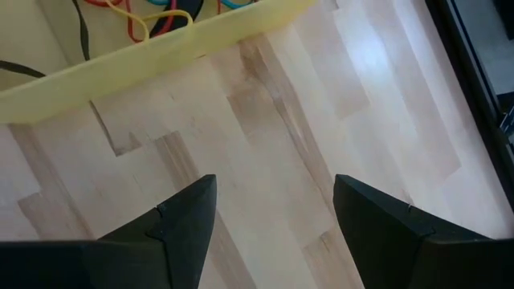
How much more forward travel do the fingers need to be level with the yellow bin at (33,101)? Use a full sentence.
Depth-wise, along the approach, the yellow bin at (33,101) lies in front of the fingers by 0.024m.
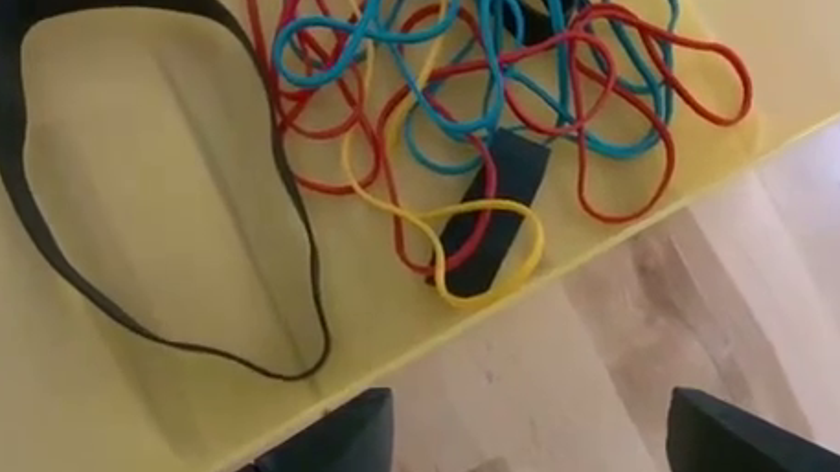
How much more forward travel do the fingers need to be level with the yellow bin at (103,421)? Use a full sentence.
Depth-wise, along the approach, the yellow bin at (103,421) lies in front of the fingers by 0.054m.
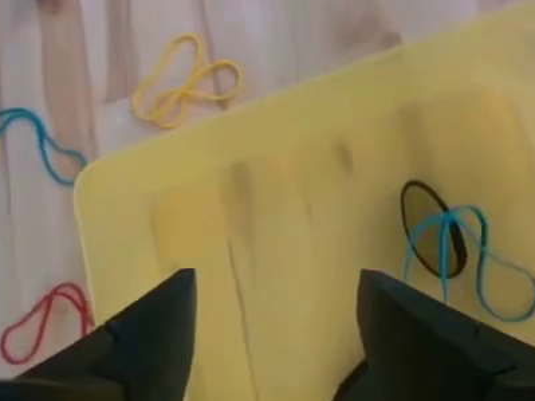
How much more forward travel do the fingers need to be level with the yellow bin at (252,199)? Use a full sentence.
Depth-wise, along the approach, the yellow bin at (252,199) lies in front of the fingers by 0.171m.
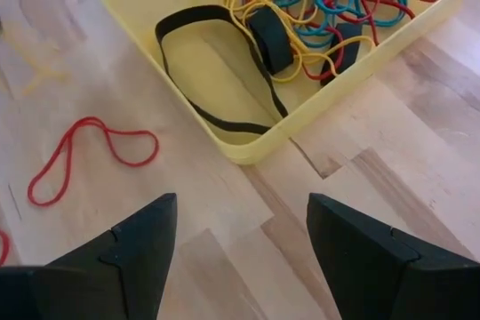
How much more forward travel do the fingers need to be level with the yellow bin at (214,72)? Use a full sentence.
Depth-wise, along the approach, the yellow bin at (214,72) lies in front of the fingers by 0.162m.
